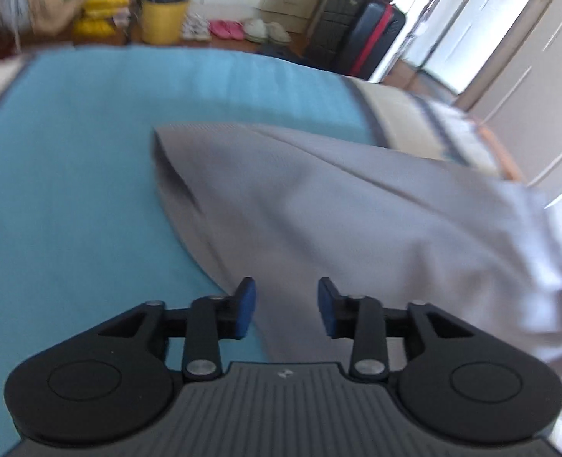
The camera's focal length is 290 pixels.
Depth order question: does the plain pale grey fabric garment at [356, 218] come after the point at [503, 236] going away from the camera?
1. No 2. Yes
1. No

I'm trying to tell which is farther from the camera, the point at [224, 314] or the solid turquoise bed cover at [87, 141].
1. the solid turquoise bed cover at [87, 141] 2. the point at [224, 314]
1. the solid turquoise bed cover at [87, 141]

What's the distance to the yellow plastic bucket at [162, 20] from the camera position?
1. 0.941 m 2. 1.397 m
1. 0.941 m

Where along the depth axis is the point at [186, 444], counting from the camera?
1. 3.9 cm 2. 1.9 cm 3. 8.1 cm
1. 3.9 cm

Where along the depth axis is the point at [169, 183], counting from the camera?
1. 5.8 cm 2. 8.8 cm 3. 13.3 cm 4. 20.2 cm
4. 20.2 cm

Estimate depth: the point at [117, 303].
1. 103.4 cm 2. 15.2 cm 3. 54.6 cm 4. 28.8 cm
2. 15.2 cm

